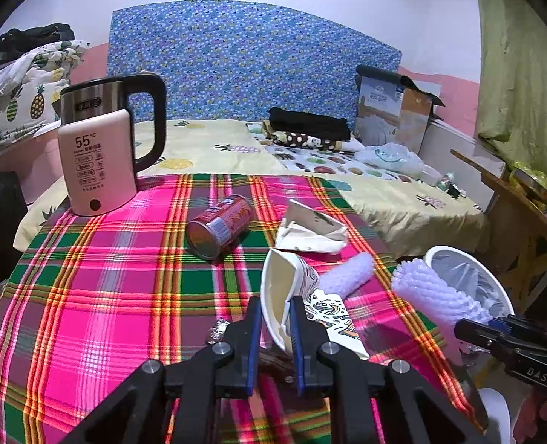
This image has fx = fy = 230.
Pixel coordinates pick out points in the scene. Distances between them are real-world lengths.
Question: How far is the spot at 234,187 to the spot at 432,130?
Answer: Straight-line distance, the spot at 234,187 to the spot at 432,130: 1440 mm.

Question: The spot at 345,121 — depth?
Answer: The estimated depth of the spot at 345,121 from the camera is 1127 mm.

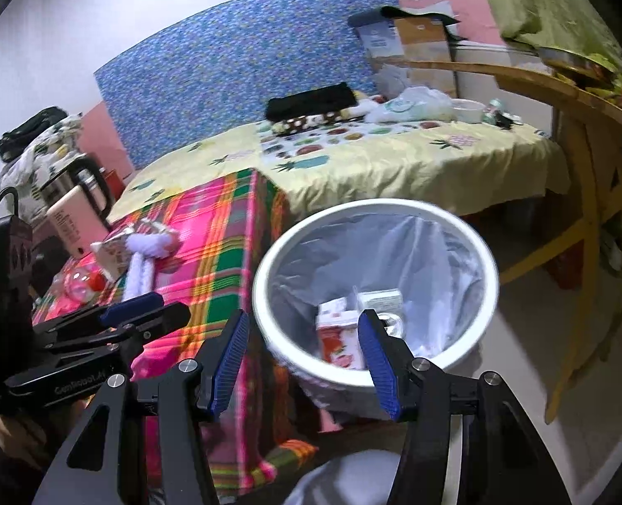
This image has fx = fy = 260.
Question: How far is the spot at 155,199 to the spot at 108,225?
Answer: Straight-line distance, the spot at 155,199 to the spot at 108,225: 348 mm.

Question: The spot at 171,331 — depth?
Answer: The estimated depth of the spot at 171,331 from the camera is 149 mm.

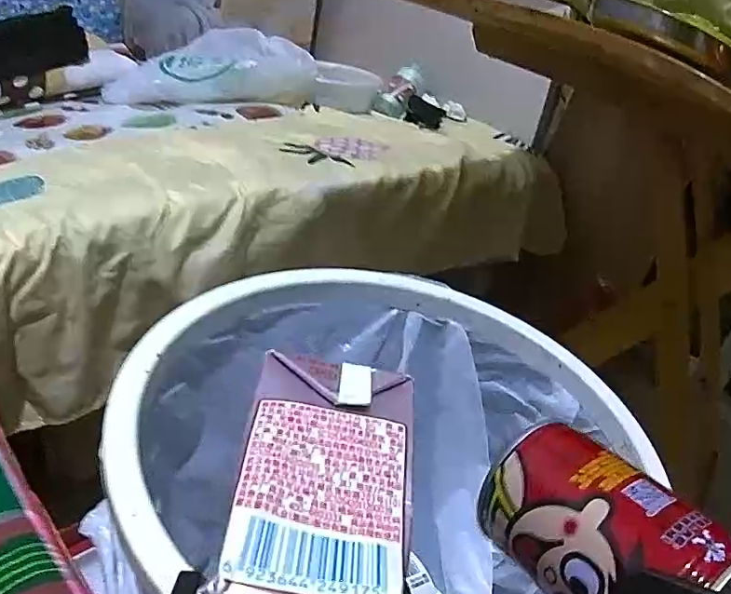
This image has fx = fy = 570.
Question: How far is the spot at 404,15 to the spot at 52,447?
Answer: Straight-line distance, the spot at 404,15 to the spot at 52,447: 1125 mm.

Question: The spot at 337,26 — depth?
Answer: The estimated depth of the spot at 337,26 from the camera is 1312 mm.

